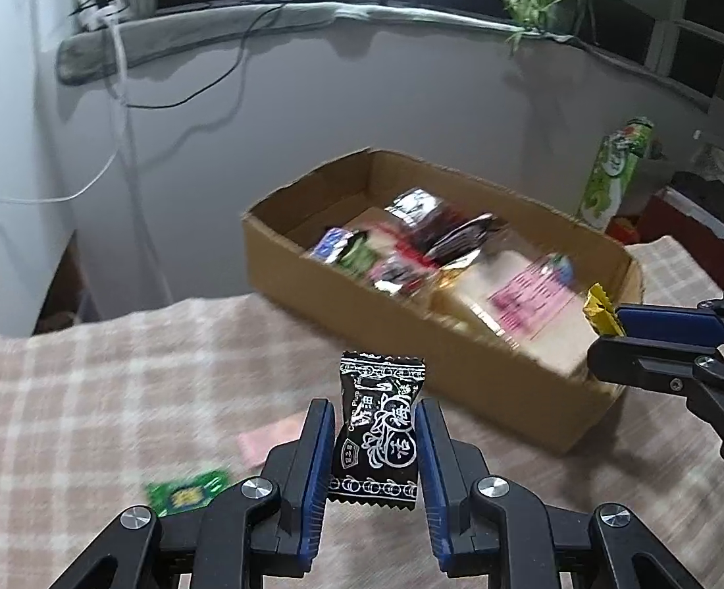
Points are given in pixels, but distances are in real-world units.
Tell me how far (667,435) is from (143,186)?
0.740m

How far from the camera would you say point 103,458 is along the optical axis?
184 mm

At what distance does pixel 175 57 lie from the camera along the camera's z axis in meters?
0.472

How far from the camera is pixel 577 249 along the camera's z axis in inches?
11.73

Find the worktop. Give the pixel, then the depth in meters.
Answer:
(54, 396), 0.206 meters

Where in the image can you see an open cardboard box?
(278, 238)

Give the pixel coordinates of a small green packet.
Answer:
(189, 492)

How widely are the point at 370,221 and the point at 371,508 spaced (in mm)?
255

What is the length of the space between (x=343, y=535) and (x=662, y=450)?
0.713 feet

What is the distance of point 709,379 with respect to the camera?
91 millimetres

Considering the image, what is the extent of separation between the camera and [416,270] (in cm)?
28.1

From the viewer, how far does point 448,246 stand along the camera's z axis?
0.294 meters

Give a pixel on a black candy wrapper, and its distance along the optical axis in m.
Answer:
[378,427], 0.116 m

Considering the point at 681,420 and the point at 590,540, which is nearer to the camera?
the point at 590,540

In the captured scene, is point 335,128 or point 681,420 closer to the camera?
point 681,420

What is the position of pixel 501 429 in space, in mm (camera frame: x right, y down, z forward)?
(82, 80, 221)

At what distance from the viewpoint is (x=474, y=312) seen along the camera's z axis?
240 mm

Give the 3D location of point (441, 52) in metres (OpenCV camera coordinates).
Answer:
(0.130, -0.405, 0.580)

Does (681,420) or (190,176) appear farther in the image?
(190,176)

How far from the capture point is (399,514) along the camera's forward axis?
18.2 cm

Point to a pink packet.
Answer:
[278, 434]

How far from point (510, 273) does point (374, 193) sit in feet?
0.573
